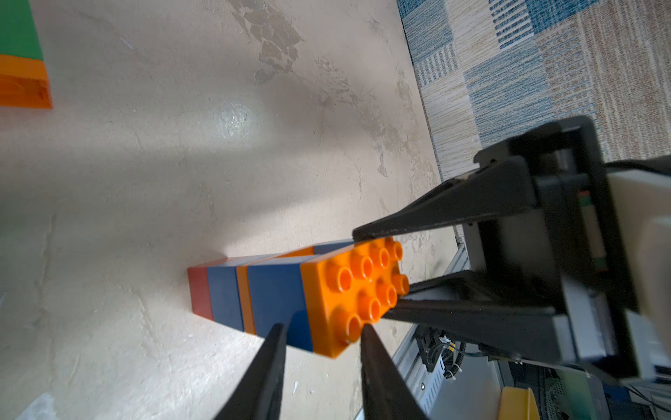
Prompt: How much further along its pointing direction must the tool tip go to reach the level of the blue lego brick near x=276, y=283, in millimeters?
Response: 13 mm or so.

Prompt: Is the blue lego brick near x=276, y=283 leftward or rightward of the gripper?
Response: Left, judging by the image.

